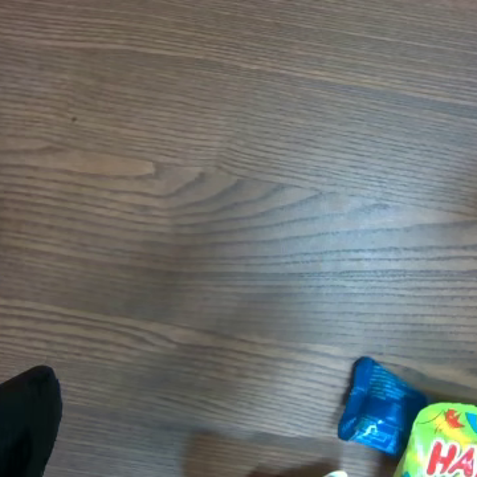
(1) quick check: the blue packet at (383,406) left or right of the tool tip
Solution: Right.
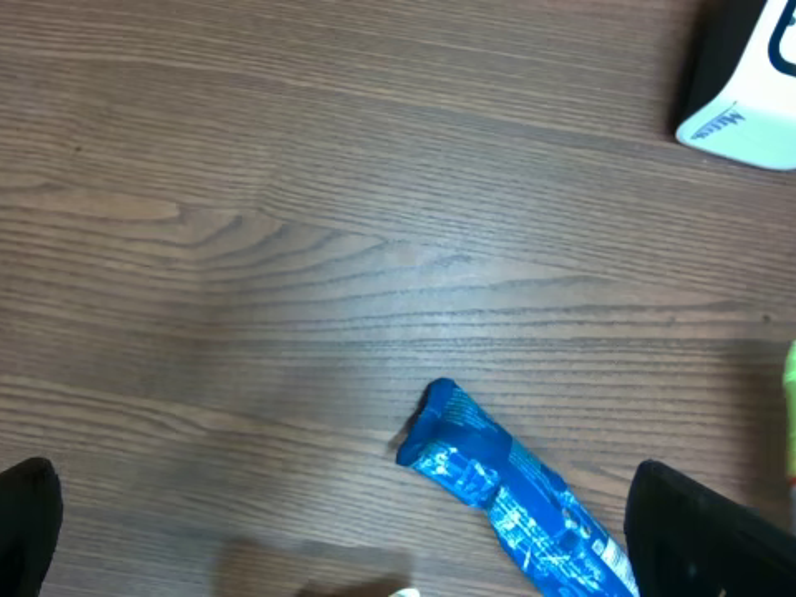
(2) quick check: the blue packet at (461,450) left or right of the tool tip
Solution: Right.
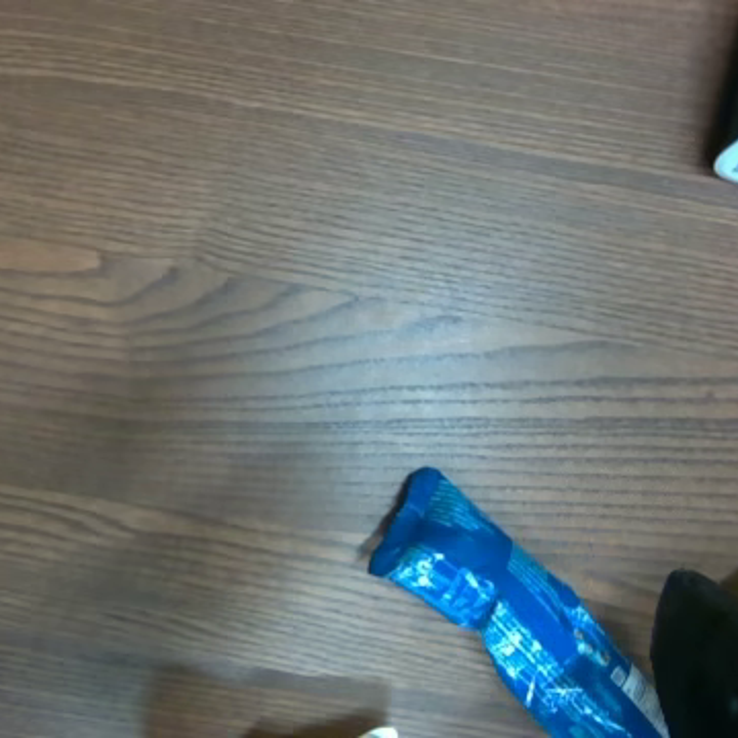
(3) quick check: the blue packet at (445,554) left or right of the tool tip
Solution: Right.
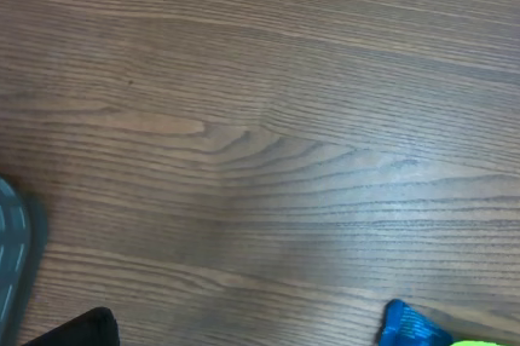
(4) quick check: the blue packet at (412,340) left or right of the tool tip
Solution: Right.
